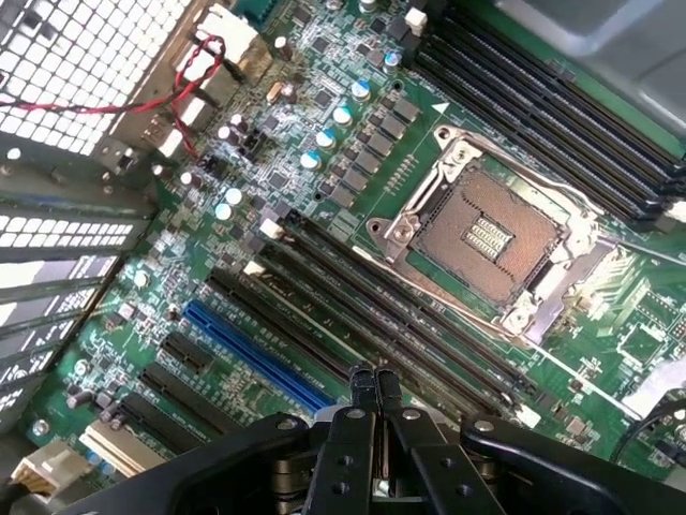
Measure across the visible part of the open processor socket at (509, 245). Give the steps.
Real size: about 8.6 cm
Opposite edges: (414, 190), (576, 284)
Size in the image = sqrt((576 - 414)^2 + (284 - 190)^2) = 187 px
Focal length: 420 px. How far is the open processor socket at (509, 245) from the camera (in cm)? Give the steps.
Distance from the camera = focal length * real size / size in the image = 420 * 8.6 / 187 = 19.3 cm
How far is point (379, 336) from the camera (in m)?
0.208
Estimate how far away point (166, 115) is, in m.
0.201
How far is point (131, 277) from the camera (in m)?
0.220
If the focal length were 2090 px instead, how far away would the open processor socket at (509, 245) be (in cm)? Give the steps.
Distance from the camera = focal length * real size / size in the image = 2090 * 8.6 / 187 = 96.1 cm
